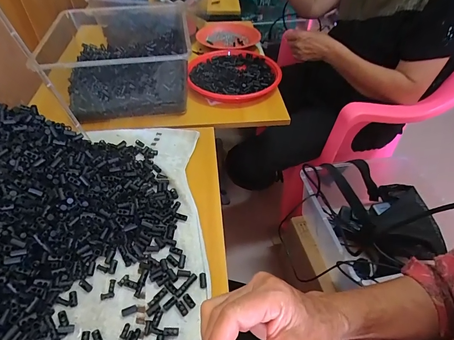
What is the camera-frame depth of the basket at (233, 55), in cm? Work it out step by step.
Edge pixels: (187, 74), (282, 74)
True span parallel to the image plane ≈ 24.9 cm
Span in the image = 282 - 187 = 95 px
Focal length ≈ 290 px
Depth = focal length · true span / span in the image = 290 · 24.9 / 95 = 76.0 cm
